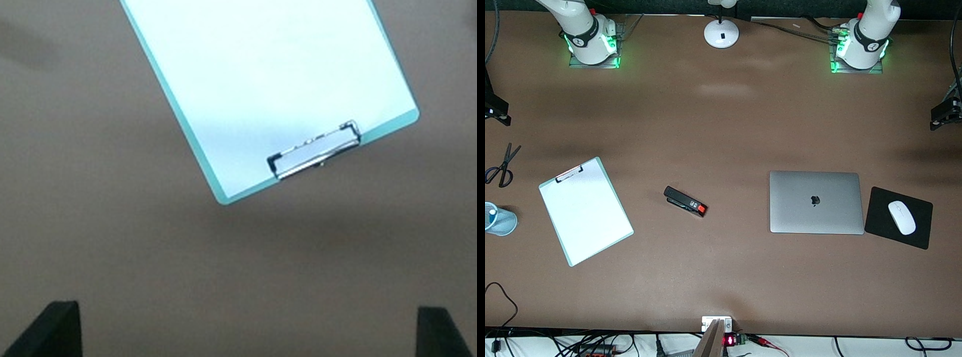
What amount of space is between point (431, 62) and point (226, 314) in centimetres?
33.6

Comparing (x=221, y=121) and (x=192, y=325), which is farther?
(x=192, y=325)

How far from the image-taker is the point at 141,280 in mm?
626

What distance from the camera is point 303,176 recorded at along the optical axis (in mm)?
579

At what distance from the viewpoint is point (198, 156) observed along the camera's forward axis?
585 mm

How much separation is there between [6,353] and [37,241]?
521mm

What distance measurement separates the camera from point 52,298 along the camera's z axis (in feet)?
2.11

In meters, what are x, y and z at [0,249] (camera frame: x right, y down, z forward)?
(-0.247, 0.073, 0.635)

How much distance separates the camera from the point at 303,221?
1.938ft

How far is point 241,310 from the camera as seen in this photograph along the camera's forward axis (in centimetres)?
62.2

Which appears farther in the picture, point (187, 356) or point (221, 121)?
point (187, 356)

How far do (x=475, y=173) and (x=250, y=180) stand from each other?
22.6 cm

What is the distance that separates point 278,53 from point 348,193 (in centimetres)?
15.8

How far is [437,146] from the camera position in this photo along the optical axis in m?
0.56

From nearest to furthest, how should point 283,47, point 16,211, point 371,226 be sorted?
point 283,47
point 371,226
point 16,211

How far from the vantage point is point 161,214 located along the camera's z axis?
0.61 metres

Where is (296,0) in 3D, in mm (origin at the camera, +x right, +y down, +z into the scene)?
(56, -171, 534)

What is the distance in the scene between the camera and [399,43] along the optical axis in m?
0.53

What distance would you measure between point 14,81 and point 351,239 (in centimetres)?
37.8

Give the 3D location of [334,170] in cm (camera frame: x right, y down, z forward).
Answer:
(9.7, -0.9, 57.3)

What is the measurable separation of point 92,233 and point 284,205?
0.663 ft

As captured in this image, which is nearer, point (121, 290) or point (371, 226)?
point (371, 226)

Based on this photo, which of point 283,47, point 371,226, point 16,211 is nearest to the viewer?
point 283,47
